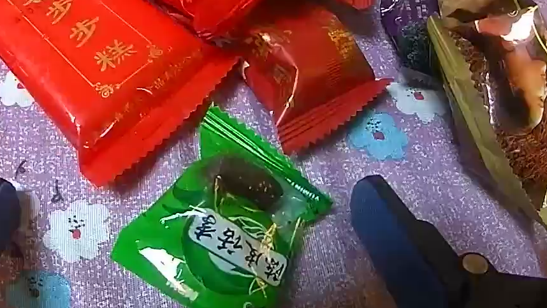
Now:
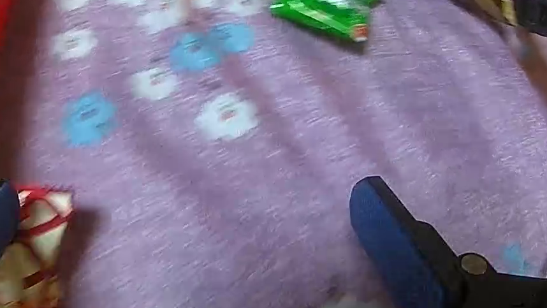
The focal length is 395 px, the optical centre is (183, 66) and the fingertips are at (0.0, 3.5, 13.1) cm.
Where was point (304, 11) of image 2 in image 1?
[165, 271]
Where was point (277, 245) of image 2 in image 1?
out of view
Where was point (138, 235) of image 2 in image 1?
out of view
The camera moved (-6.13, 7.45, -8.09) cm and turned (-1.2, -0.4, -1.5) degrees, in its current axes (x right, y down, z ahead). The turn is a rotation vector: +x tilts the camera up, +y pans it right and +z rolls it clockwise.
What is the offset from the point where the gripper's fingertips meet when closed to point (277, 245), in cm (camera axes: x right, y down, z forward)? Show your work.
Same point in image 1: out of view, so can't triangulate
Estimated depth ≈ 12.1 cm
Right of the camera ≈ 3.2 cm
Down from the camera ≈ 6.1 cm
From the fingertips = (right, down, depth) − fingertips = (3.2, 6.1, 12.1) − (0.0, 3.5, 13.1) = (3.2, 2.6, -1.0) cm
Would closing now pinch that exact spot? no
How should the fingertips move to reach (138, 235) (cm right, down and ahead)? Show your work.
Same point in image 1: out of view, so can't triangulate
Estimated depth ≈ 12.3 cm
Right of the camera ≈ -1.5 cm
Down from the camera ≈ 5.6 cm
From the fingertips = (right, down, depth) − fingertips = (-1.5, 5.6, 12.3) − (0.0, 3.5, 13.1) = (-1.5, 2.1, -0.8) cm
Would closing now pinch that exact spot? no
